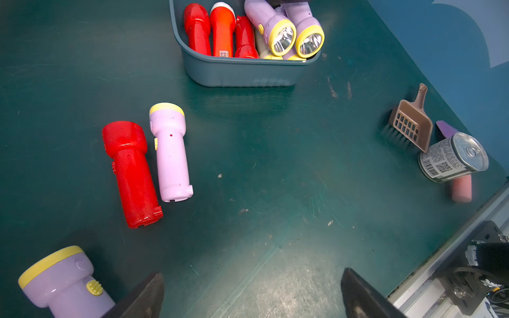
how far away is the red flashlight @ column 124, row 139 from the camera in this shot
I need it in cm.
20.7 centimeters
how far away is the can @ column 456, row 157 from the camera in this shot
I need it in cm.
30.4 centimeters
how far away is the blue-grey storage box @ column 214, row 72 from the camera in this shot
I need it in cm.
27.1 centimeters
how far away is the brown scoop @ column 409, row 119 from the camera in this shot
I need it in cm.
38.1 centimeters
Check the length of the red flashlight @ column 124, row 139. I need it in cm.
11.9 centimeters
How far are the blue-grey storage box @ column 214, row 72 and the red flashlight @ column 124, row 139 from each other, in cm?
15.3 centimeters
